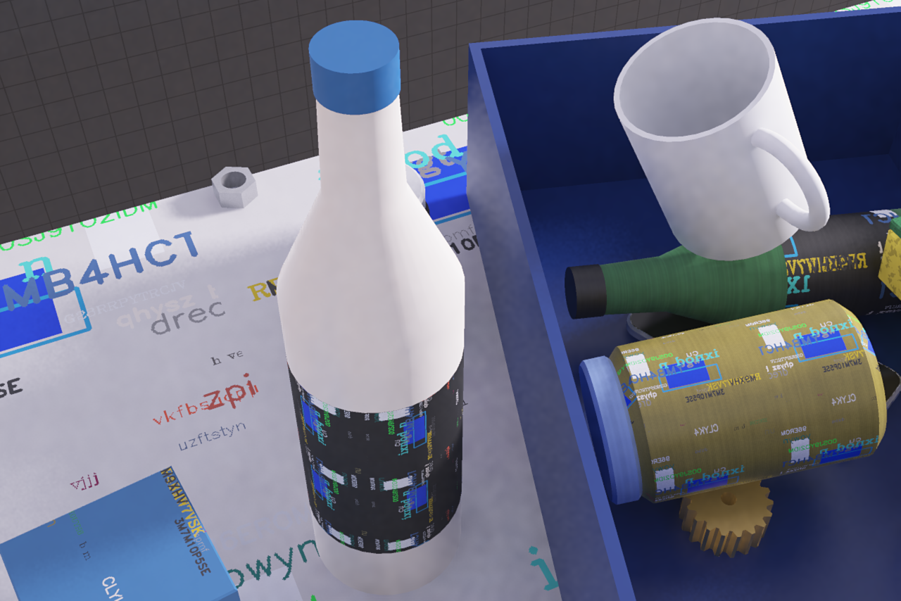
Please estimate how far the bottle at (374, 333) lies from the spot at pixel (614, 25). (Unit: m) Roughly is fine. Reply in plain English.
=> Straight-line distance, the bottle at (374, 333) to the spot at pixel (614, 25): 0.73 m.
What's the range from the camera to the jar at (733, 403)? (Unit: m) Roughly is fine. Answer in a sentence.
=> Along the camera's viewing axis, the jar at (733, 403) is 0.55 m out.
I want to know how far the bottle at (374, 333) is from the camera. (Unit: m) Roughly is fine. Answer in a sentence.
=> In camera coordinates, the bottle at (374, 333) has a depth of 0.45 m.
Which one is closer to the lens, the spot at pixel (614, 25) or the mug at (731, 161), in this image? Answer in a sentence.
=> Of the spot at pixel (614, 25) and the mug at (731, 161), the shallower in depth is the mug at (731, 161).
how far is it the mug at (731, 161) to the gear at (728, 517)
(Unit: m) Roughly is fine. Reply in plain English.
=> Straight-line distance, the mug at (731, 161) to the gear at (728, 517): 0.18 m.
